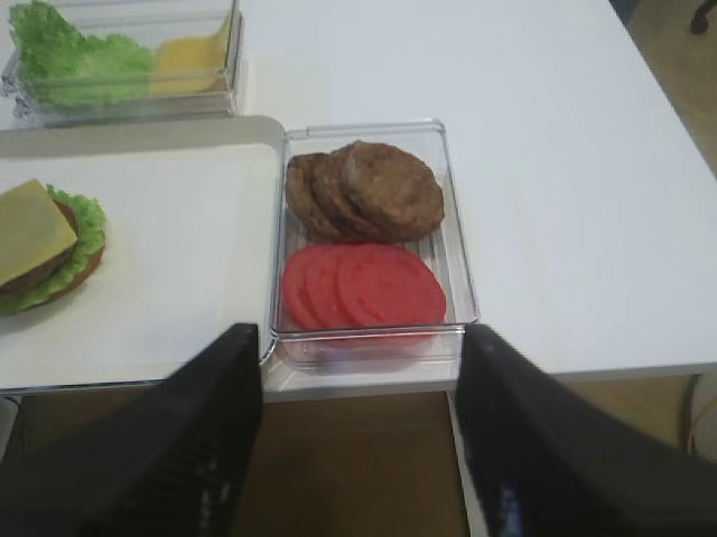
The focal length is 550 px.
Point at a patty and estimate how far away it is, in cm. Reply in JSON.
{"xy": [387, 181], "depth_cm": 42.0}
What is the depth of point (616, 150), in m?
0.50
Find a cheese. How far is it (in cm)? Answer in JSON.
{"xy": [36, 234], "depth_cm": 39.5}
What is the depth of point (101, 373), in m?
0.38
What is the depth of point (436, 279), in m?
0.41
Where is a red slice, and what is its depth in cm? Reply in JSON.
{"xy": [389, 288], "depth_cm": 38.6}
